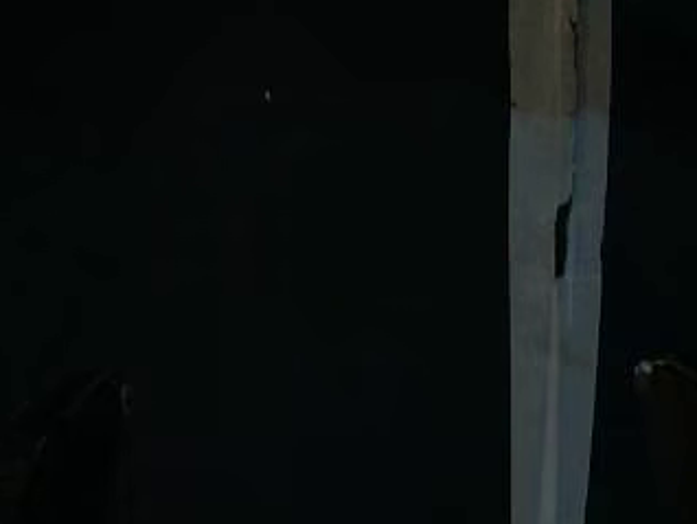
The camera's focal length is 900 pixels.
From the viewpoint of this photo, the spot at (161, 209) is 22.7 inches away.
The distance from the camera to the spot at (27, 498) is 3.0 inches.
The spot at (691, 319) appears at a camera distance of 21.2 inches.
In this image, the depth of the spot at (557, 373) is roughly 22.0 inches.
